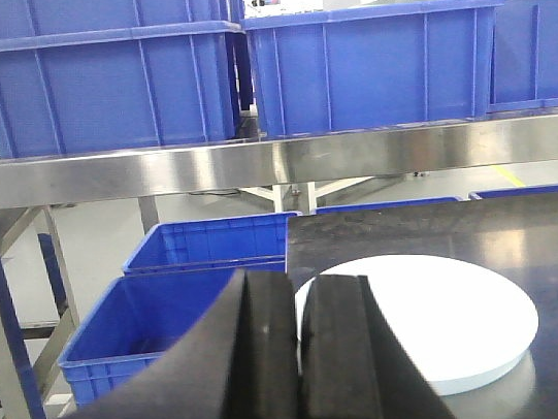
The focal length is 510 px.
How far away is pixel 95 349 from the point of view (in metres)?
1.040

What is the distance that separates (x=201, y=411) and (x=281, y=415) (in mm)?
19

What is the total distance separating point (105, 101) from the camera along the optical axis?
70.5 cm

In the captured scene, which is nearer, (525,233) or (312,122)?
(525,233)

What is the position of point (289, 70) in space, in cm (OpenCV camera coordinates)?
(1.4, -19.3, 70.3)

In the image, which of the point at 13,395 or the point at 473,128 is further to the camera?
the point at 13,395

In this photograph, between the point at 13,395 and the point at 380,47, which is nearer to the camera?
the point at 380,47

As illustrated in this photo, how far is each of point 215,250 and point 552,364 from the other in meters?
1.209

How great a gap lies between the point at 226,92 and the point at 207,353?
680 mm

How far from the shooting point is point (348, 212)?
0.676 meters

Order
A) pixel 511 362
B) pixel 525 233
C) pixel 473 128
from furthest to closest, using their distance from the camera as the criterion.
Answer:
pixel 473 128
pixel 525 233
pixel 511 362

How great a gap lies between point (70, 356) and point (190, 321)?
360 mm

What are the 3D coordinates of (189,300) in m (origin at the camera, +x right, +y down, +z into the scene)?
(-0.218, 0.222, 1.248)

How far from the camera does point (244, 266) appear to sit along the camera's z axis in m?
1.239

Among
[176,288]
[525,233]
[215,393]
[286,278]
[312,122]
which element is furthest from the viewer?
[176,288]

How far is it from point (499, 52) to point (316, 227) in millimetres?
431

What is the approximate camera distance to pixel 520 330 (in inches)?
14.23

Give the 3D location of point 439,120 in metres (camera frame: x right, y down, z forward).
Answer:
(0.227, -0.126, 0.714)

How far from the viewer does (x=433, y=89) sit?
707 millimetres

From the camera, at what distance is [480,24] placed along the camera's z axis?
0.679 meters

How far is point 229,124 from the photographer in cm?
74.5

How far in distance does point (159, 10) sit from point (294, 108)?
22.0cm

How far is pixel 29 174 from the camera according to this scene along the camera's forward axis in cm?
68.6
